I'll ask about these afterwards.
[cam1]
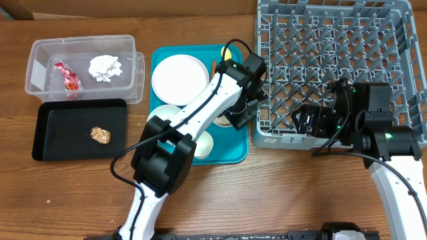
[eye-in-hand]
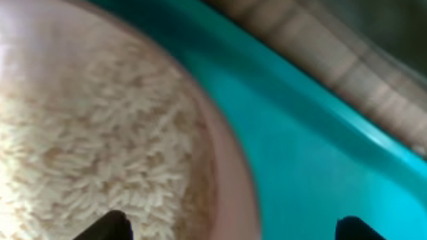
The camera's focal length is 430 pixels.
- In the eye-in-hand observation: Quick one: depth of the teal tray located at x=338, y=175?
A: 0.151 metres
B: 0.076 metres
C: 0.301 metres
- A
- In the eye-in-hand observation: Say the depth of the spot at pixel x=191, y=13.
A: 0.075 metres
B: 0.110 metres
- B
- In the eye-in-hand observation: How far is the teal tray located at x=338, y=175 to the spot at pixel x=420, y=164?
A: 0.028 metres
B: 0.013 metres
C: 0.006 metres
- A
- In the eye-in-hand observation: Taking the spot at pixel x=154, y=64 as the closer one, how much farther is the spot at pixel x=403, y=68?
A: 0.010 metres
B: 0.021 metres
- B
